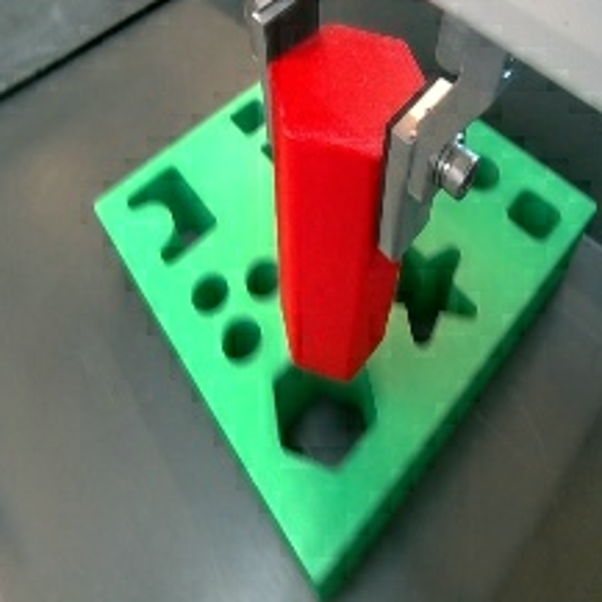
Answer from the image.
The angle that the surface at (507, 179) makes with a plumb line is 88°.
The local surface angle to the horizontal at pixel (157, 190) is 86°.
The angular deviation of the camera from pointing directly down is 34°.
